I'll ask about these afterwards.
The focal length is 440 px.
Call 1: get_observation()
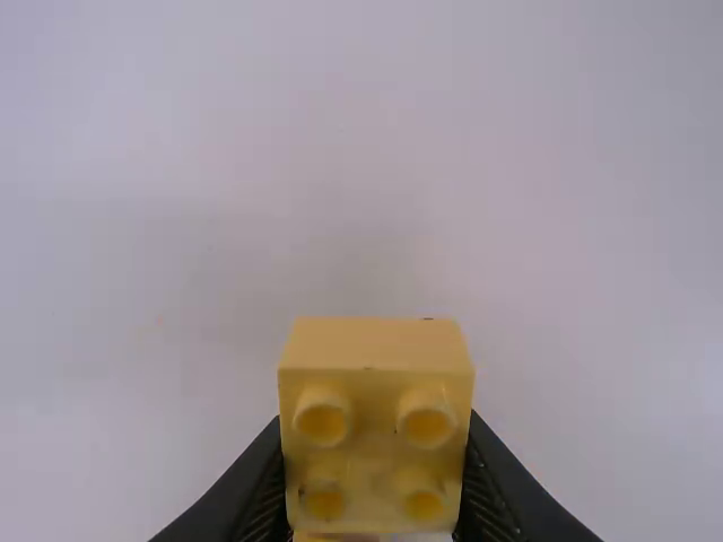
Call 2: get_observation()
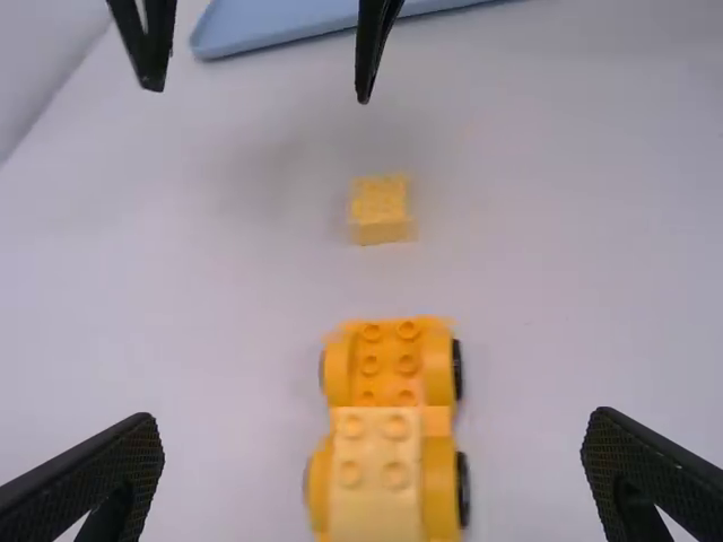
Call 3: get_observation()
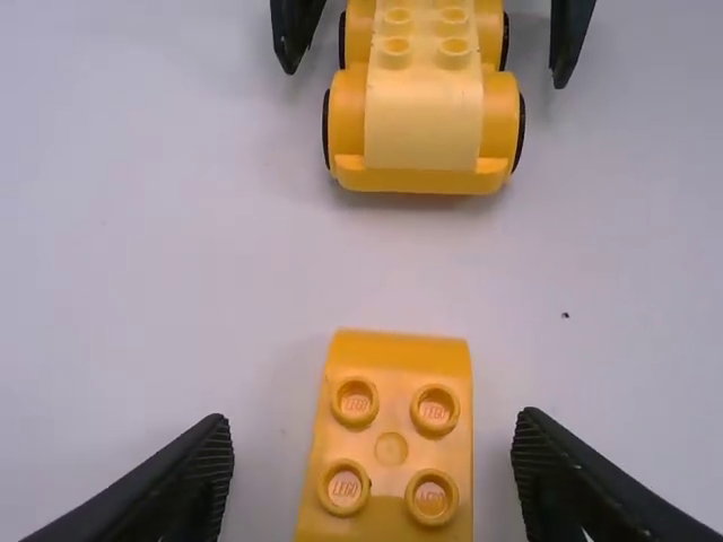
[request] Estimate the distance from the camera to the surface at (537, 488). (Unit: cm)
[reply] 8.2 cm
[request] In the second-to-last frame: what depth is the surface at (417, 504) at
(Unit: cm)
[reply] 14.4 cm
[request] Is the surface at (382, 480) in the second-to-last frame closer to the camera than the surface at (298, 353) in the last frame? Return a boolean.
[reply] False
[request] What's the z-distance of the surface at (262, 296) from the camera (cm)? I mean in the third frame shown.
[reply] 12.8 cm
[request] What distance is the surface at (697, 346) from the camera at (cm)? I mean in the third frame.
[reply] 11.6 cm
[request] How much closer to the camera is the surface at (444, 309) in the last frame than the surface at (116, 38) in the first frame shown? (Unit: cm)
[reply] 2.6 cm
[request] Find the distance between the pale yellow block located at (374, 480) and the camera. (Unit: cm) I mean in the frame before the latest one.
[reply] 15.1 cm
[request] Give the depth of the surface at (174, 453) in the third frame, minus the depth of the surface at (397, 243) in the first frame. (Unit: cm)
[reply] -8.1 cm
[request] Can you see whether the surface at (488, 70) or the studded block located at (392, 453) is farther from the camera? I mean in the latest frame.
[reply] The surface at (488, 70)
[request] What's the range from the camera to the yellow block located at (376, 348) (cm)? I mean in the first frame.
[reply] 8.2 cm
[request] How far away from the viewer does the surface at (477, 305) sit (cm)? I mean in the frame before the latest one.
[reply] 22.3 cm
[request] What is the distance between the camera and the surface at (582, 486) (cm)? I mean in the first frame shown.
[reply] 15.6 cm
